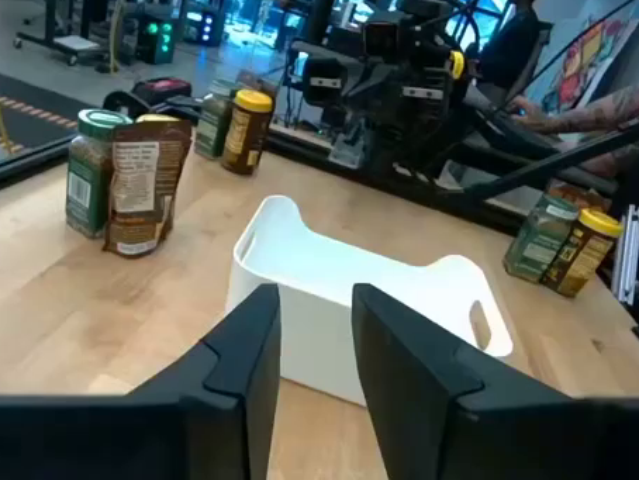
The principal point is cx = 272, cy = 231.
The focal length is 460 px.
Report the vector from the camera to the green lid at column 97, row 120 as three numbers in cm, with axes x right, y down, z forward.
[-14.3, -9.1, 37.2]
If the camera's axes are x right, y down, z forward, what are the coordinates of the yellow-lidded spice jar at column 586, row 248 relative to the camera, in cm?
[38.0, 2.1, 54.8]
